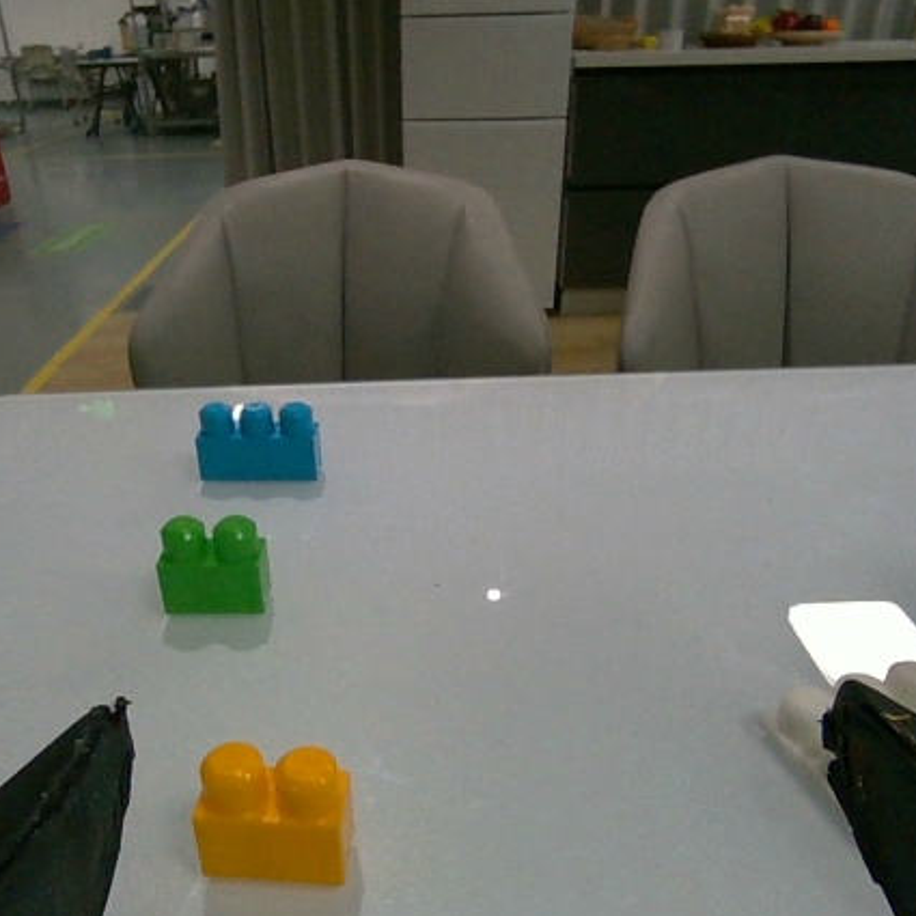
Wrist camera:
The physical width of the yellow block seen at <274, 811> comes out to 6.5 cm.
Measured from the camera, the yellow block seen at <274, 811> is 35.7 cm away.
